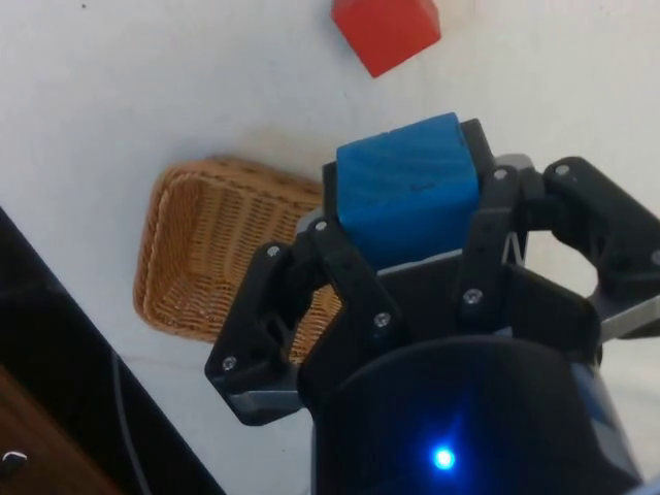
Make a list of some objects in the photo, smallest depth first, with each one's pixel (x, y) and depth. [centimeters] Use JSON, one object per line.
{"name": "red block", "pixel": [384, 34], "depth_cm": 38.1}
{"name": "brown wicker basket", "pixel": [206, 220], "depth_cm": 54.5}

